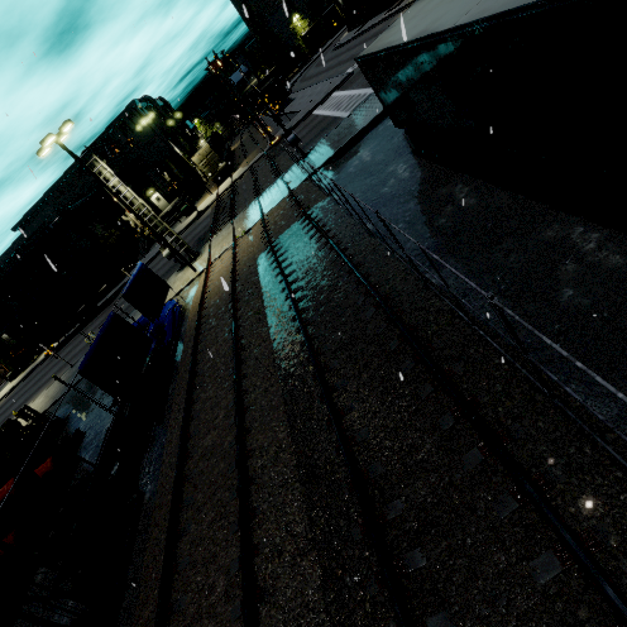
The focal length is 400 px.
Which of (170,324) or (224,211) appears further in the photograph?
(224,211)

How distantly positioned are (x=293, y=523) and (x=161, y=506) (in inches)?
185

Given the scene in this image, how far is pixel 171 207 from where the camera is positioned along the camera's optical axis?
53249 millimetres

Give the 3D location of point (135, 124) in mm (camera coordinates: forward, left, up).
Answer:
(67684, 29992, 31804)

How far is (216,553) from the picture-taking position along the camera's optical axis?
7.51 meters

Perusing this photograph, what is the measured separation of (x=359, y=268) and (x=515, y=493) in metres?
7.52

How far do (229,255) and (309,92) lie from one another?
125 feet

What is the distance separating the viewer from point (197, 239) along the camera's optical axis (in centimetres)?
3400

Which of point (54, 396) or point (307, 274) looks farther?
point (54, 396)

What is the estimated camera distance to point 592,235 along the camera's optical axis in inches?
304

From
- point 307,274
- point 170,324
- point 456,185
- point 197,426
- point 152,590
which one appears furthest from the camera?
point 170,324

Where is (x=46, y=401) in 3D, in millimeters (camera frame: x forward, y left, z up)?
(28231, 19314, -6291)

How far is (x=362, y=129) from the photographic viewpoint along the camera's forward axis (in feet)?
73.0

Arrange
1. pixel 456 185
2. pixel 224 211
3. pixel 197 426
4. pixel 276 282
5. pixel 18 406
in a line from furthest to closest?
pixel 18 406 → pixel 224 211 → pixel 276 282 → pixel 456 185 → pixel 197 426

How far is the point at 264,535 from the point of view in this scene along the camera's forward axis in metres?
7.05

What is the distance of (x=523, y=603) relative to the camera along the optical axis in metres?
4.26

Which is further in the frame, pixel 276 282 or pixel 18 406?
pixel 18 406

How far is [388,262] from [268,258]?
766 cm

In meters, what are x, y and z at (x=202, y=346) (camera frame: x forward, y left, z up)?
(15.31, 4.27, -1.27)

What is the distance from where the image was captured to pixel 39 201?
227 ft

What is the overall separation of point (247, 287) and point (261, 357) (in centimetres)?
556

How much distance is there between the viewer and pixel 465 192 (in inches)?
459

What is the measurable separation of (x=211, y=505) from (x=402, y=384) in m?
4.90
